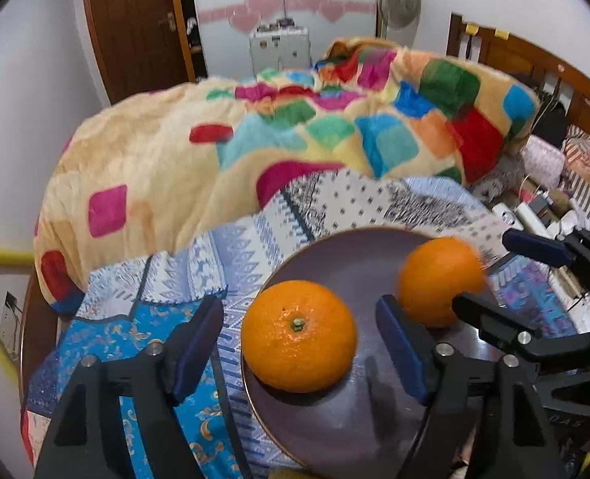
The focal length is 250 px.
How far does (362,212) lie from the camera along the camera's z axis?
0.287m

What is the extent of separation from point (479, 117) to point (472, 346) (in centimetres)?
49.1

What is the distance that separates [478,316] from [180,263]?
32.3cm

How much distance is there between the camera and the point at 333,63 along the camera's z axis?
0.791m

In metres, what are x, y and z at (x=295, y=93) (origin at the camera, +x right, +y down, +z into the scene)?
(0.000, -0.416, 0.632)

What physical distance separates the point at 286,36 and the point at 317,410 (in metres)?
1.610

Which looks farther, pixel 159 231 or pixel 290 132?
pixel 290 132

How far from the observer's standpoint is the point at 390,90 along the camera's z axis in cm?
56.4

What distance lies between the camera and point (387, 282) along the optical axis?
0.612 feet

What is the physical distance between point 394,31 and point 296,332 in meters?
2.008

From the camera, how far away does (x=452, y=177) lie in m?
0.398

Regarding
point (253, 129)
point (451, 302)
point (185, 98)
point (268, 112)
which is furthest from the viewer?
point (185, 98)

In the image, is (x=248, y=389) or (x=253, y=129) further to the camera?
(x=253, y=129)

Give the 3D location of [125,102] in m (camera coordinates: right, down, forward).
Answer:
(-0.525, -0.416, 0.553)

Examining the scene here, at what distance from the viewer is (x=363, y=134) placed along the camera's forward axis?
1.313 feet

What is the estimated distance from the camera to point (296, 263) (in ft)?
0.636

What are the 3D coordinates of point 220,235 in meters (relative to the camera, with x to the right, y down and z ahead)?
(-0.093, -0.005, 0.303)

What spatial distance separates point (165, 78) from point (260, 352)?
2492 mm

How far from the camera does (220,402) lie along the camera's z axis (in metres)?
0.143

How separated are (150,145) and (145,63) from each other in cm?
208.3

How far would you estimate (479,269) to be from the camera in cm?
12.6

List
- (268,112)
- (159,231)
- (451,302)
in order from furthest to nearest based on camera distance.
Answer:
(268,112)
(159,231)
(451,302)
